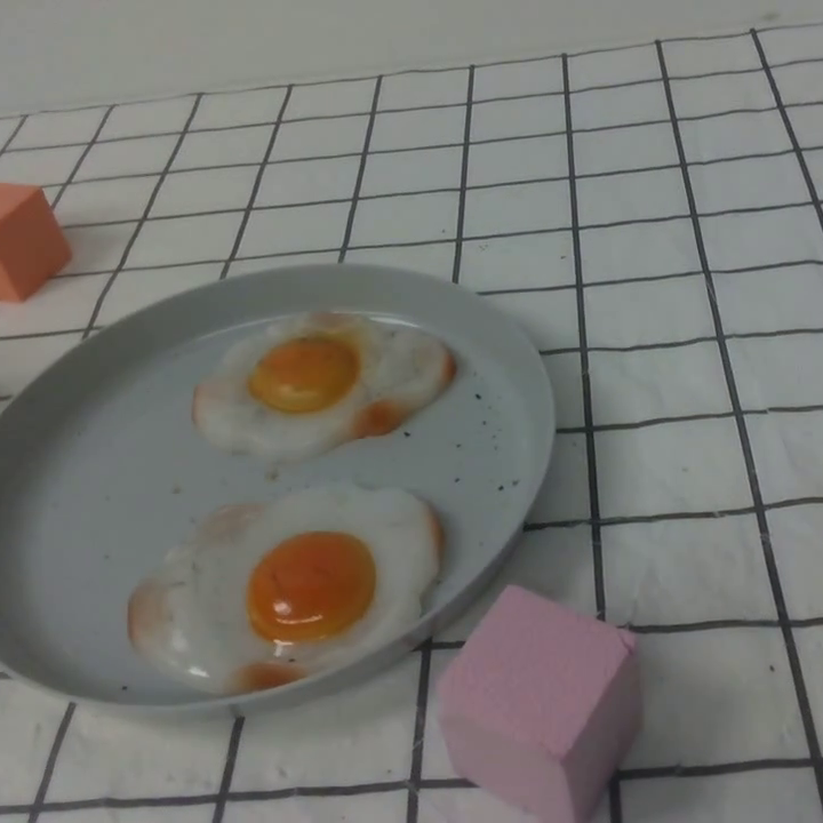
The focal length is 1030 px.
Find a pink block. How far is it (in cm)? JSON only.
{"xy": [538, 697], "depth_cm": 22.6}
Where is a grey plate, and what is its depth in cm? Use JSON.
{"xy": [56, 479], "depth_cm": 34.5}
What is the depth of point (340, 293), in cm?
38.8
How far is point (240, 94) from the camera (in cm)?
55.7
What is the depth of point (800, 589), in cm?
28.0
